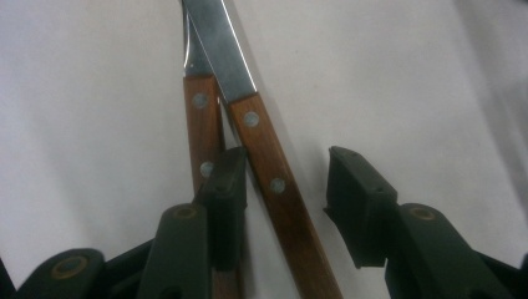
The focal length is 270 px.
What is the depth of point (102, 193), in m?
0.116
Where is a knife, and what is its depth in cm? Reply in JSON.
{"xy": [314, 278], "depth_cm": 10.9}
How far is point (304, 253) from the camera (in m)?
0.110
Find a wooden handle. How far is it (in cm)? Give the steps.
Pixel: (295, 233)
Endpoints: (267, 207), (299, 194)
Apparent span = sqrt((299 - 267)**2 + (207 - 194)**2) = 35 px
Real span ~ 1.4 cm
Depth = focal length * real span / apparent span = 270 * 1.4 / 35 = 10.8 cm
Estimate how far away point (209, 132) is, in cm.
10.1
